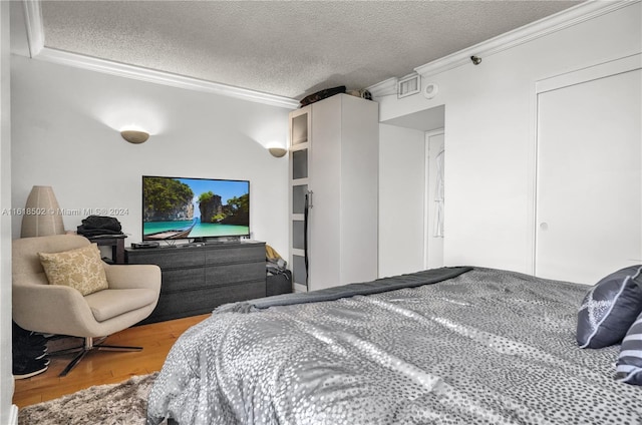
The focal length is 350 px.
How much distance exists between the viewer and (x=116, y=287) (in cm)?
300

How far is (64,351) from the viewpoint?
110 inches

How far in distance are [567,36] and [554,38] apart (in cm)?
9

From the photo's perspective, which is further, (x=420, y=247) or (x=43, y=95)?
(x=420, y=247)

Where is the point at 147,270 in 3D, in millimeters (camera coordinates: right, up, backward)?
(-1486, -495, -3043)

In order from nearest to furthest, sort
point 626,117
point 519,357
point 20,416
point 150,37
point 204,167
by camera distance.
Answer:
1. point 519,357
2. point 20,416
3. point 626,117
4. point 150,37
5. point 204,167

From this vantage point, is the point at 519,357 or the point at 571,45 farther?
the point at 571,45

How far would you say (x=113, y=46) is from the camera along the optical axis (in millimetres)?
3312

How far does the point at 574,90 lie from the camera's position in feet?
8.95

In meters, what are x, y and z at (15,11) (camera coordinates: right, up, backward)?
(-2.28, 1.50, -2.65)

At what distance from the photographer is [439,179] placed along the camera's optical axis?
4.43 metres

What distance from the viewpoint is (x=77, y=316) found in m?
2.33

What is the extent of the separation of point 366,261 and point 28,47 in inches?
156

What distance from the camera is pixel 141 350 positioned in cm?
285

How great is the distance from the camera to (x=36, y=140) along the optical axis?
10.9 ft

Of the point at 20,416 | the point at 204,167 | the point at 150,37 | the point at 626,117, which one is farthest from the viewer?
the point at 204,167

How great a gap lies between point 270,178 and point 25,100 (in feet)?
8.53

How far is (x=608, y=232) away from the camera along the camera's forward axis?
2.55 m

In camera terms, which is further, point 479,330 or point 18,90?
point 18,90

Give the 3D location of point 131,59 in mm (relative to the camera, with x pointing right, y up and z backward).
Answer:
(-1923, 1555, -3604)

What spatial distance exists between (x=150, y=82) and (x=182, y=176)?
3.54ft

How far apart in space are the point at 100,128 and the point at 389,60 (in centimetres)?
305

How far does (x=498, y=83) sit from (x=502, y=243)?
1.43 m
